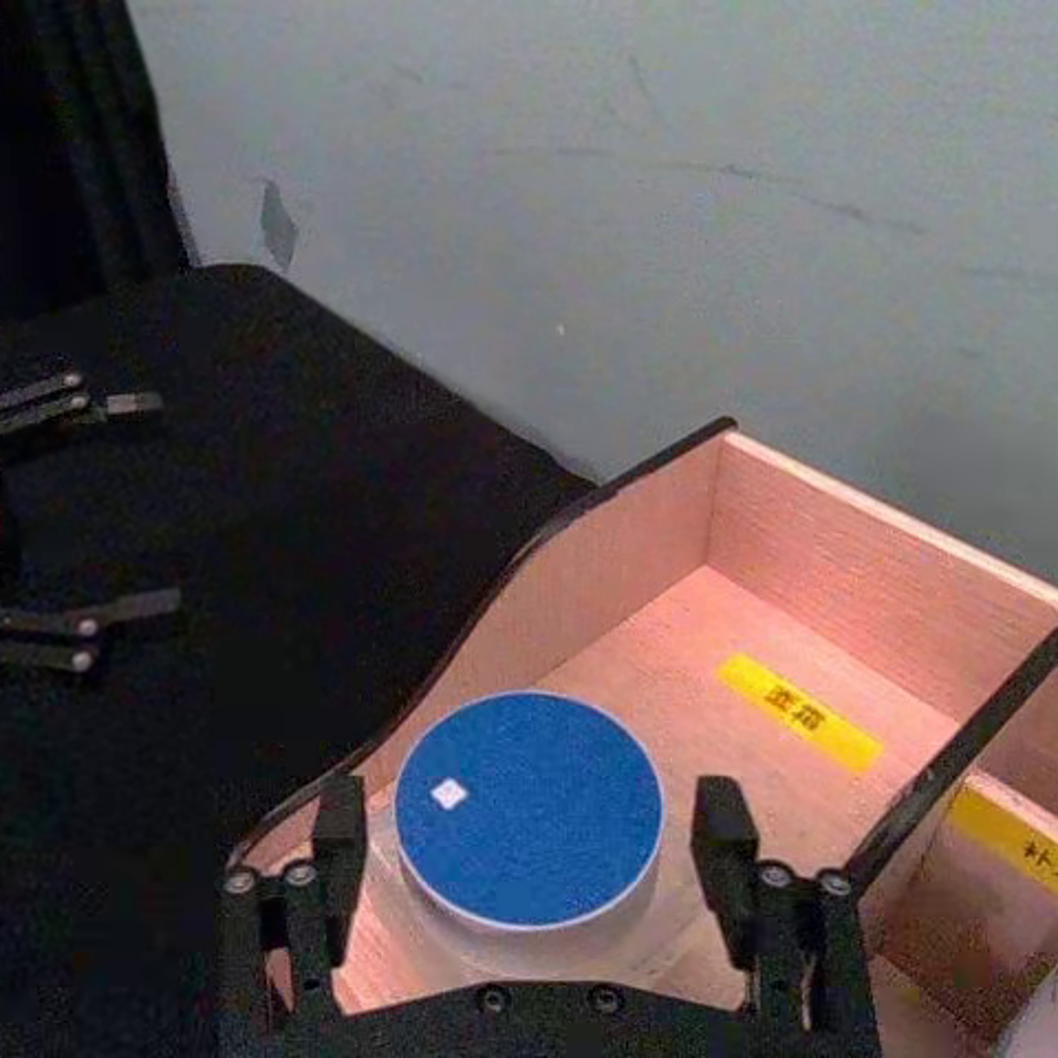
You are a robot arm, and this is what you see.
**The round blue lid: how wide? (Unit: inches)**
I'd put it at 1.8in.

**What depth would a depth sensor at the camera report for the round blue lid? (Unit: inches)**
Its depth is about 5.8in.

